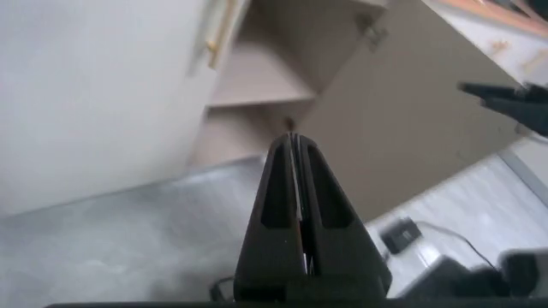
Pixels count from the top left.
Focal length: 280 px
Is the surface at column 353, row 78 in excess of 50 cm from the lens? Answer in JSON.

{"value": true}

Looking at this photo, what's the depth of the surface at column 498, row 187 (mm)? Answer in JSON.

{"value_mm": 1871}

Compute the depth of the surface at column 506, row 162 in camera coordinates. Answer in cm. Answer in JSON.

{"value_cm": 210.0}

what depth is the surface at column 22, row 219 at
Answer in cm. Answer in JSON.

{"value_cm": 67.5}

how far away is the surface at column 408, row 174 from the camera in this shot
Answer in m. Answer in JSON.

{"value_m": 0.728}

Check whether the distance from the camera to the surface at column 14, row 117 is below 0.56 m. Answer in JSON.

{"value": true}

